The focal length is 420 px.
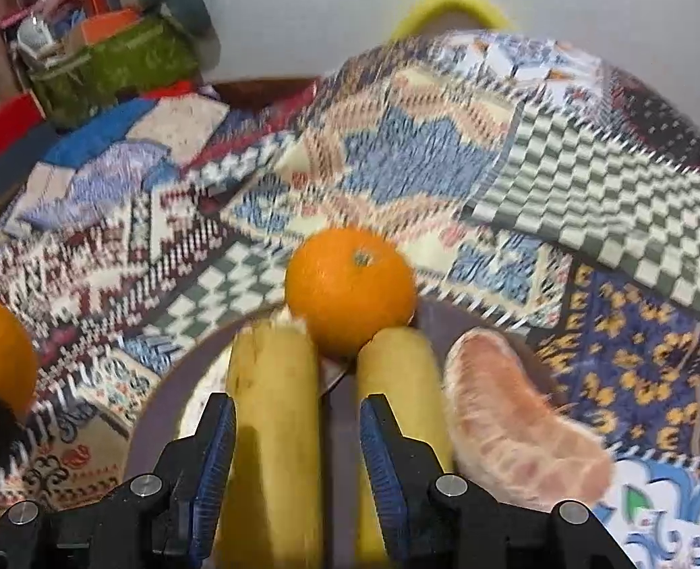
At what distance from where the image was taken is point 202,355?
0.639ft

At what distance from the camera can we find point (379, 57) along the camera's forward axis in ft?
1.552

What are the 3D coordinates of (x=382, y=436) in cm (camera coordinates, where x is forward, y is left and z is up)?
(9.2, -0.8, -3.5)

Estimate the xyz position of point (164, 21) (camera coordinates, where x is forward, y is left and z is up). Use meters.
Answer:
(1.194, 0.633, 0.978)

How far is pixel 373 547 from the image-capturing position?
109mm

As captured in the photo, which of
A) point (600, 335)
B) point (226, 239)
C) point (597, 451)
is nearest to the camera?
point (597, 451)

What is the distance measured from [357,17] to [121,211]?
118.3cm

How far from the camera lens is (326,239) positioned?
0.619 ft

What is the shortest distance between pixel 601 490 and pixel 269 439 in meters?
0.123

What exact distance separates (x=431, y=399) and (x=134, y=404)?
0.476ft

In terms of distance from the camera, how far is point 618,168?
29.6 centimetres

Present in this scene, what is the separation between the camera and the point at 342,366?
7.72 inches

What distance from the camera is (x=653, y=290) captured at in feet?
0.698

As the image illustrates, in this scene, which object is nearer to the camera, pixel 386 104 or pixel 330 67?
pixel 386 104

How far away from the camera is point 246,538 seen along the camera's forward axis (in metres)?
0.106

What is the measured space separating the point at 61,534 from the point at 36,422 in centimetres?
16.4

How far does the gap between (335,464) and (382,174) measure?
0.745 ft

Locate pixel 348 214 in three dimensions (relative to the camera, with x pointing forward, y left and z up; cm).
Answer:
(28.3, 0.0, 4.7)

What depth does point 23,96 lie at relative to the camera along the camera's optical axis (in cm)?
70.5

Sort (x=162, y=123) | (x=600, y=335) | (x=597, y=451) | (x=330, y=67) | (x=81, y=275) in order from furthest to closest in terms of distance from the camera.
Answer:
1. (x=330, y=67)
2. (x=162, y=123)
3. (x=81, y=275)
4. (x=600, y=335)
5. (x=597, y=451)

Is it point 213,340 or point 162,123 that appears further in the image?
point 162,123

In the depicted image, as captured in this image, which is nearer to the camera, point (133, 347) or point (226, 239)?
point (133, 347)

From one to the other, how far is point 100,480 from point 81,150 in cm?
82.1
